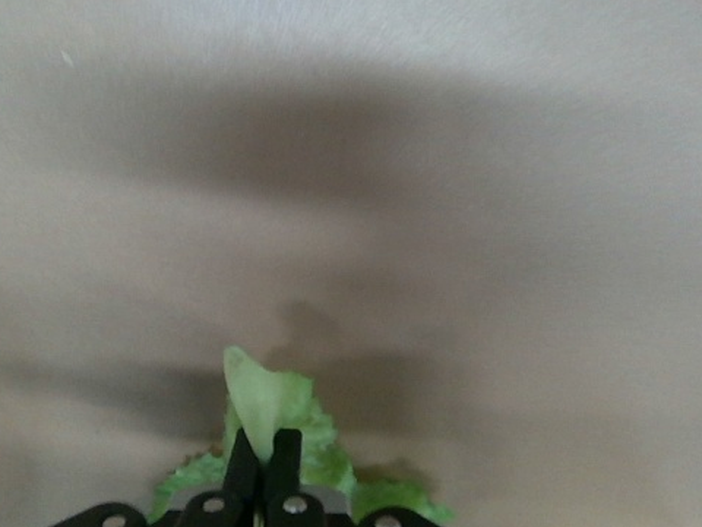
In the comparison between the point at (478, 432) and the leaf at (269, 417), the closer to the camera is the leaf at (269, 417).
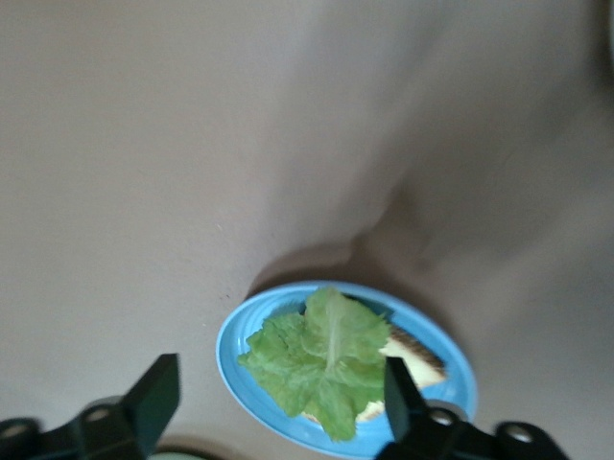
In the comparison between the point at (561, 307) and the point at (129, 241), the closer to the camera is the point at (561, 307).
